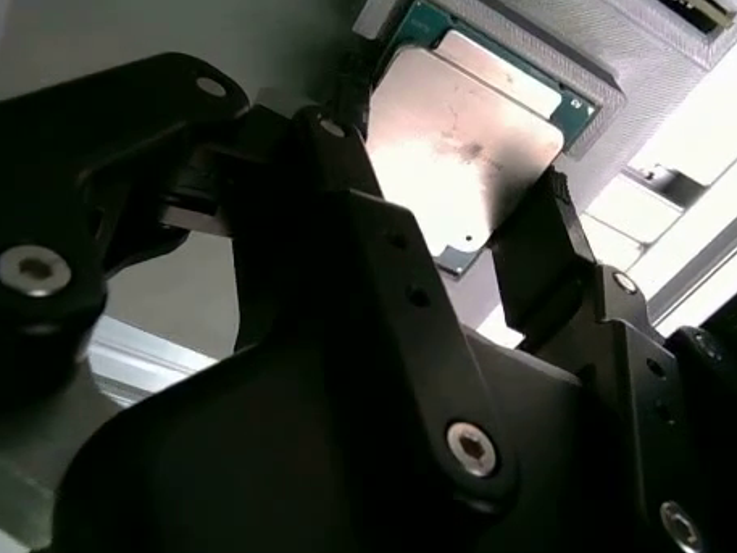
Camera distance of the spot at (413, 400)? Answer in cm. The camera is 6.9 cm from the spot at (413, 400).
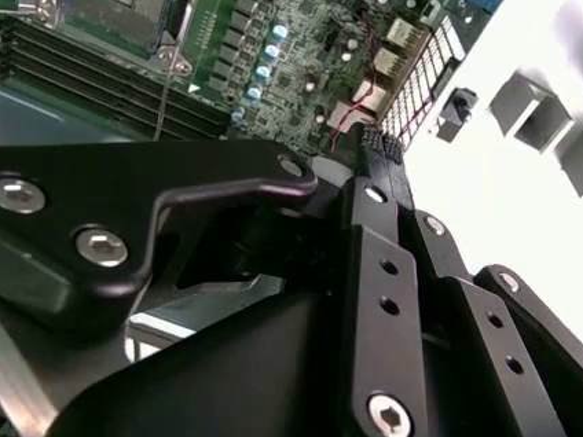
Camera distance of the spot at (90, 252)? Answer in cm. The camera is 7.4 cm from the spot at (90, 252).
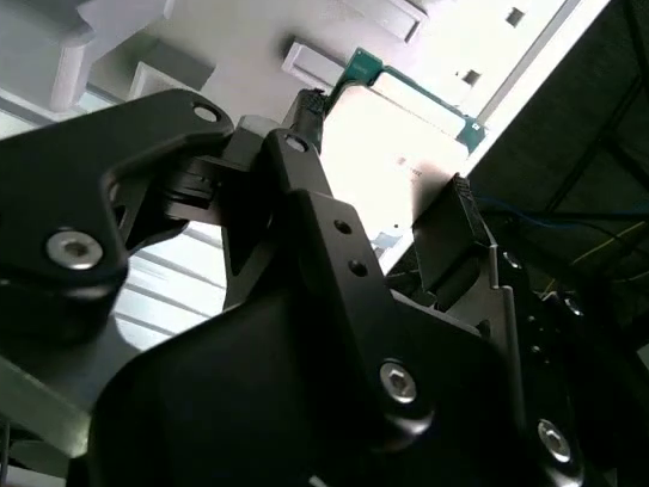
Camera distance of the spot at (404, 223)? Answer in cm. The camera is 15.7 cm from the spot at (404, 223).
